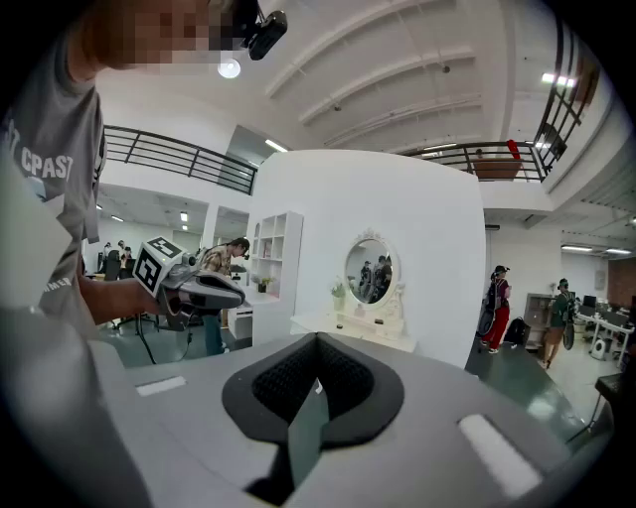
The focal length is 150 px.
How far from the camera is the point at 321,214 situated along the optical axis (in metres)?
1.785

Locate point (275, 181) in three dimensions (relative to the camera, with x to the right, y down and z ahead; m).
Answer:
(-0.844, -1.499, 2.659)

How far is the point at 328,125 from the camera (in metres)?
4.189

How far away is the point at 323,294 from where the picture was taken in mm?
1661

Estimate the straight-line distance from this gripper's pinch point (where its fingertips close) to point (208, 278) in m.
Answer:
0.236

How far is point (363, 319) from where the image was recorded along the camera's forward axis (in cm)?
117.1

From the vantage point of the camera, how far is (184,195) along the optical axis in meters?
2.332

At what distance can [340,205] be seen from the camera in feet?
5.266

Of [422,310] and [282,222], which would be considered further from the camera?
[282,222]

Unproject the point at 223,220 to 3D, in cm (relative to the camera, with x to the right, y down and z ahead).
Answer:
(-282.7, -110.3, 390.2)

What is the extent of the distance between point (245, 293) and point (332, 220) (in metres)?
1.538

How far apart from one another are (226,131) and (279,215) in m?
3.496

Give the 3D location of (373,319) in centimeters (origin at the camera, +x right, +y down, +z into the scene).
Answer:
(45.0, 51.8, 116.3)

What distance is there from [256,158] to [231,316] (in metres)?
4.418

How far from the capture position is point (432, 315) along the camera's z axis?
93.6 centimetres

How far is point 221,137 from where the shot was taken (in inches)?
110.41

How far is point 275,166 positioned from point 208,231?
2003mm

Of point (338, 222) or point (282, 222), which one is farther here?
point (282, 222)

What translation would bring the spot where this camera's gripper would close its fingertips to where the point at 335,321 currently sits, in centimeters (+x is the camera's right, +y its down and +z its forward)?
(15.4, 53.2, 119.9)

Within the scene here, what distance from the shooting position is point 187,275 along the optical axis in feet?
0.697

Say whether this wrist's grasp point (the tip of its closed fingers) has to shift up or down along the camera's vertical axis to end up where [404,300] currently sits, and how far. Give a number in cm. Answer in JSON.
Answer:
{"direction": "down", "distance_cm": 28.6}

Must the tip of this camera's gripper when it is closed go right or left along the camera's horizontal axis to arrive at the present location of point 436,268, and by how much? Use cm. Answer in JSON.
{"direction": "right", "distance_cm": 89.2}

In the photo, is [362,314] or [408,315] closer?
[408,315]

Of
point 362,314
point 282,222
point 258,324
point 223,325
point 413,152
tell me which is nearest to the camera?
point 362,314

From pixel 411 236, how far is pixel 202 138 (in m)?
4.696

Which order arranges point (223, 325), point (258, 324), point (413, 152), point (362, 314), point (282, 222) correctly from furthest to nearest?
point (413, 152)
point (223, 325)
point (282, 222)
point (258, 324)
point (362, 314)

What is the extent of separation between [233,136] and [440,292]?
5.594 meters
